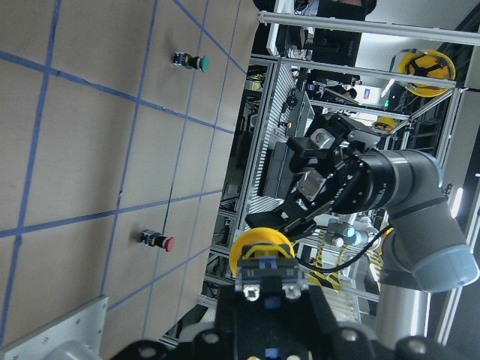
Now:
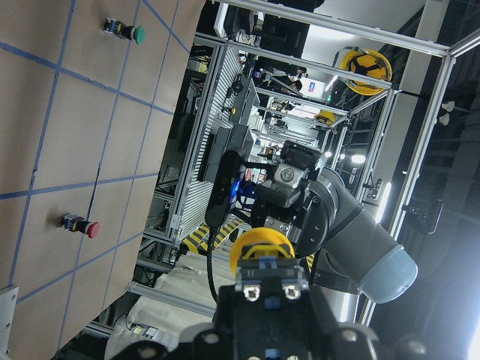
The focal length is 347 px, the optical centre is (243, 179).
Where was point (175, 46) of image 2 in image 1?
[234, 69]
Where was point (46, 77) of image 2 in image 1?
[129, 109]
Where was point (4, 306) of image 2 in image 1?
[96, 314]
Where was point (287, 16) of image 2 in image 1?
[338, 28]
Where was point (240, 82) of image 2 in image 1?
[294, 96]
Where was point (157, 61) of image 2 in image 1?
[218, 85]
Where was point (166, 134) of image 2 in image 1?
[228, 152]
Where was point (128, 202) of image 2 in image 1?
[196, 218]
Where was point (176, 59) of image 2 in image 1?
[235, 81]
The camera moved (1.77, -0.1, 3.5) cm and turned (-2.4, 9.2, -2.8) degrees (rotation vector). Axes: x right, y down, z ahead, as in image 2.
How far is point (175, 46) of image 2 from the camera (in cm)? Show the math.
Same point in image 1: (234, 69)
Lens distortion: small
Without the rotation = (234, 69) rotated by (2.4, -9.2, 2.8) degrees = (183, 49)
Shift in x = 183 - 175 = 8 px, too small to triangulate
Depth: about 114.5 cm
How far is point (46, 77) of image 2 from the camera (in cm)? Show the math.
Same point in image 1: (129, 109)
Lens distortion: small
Without the rotation = (129, 109) rotated by (2.4, -9.2, 2.8) degrees = (66, 81)
Shift in x = 66 - 46 = 20 px
Pixels from centre = 66 - 243 = -177 px
Depth = (focal length * move right - pixels from centre * move ahead) / shift = (347 * 1.77 - (-177) * 3.5) / 20 = (614.19 - (-619.5)) / 20 = 1233.69 / 20 = 61.7 cm
